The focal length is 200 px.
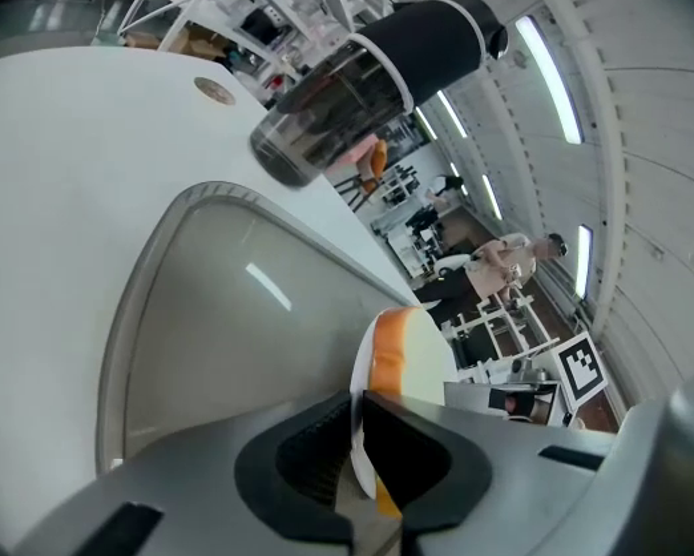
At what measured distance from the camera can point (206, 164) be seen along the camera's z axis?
11.9cm

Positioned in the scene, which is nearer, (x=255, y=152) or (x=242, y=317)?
(x=242, y=317)

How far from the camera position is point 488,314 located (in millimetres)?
3381

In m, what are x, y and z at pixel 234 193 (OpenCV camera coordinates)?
(-0.075, -0.057, 0.122)

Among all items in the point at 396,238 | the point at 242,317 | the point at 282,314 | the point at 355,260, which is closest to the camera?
the point at 242,317

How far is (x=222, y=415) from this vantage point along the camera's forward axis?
6.5 cm

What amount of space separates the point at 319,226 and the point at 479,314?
14.338 ft

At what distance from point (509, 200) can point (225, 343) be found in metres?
5.616

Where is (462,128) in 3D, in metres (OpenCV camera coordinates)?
(2.345, -3.191, 3.339)

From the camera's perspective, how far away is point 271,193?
16.7 centimetres

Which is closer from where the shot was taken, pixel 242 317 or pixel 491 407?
pixel 242 317

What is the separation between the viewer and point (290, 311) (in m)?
0.125

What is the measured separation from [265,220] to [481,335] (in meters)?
4.082

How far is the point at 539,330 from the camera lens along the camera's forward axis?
8.340 feet

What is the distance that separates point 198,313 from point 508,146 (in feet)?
14.390

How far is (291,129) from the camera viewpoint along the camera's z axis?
15.0 centimetres

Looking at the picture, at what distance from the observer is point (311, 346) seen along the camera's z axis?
0.125 meters
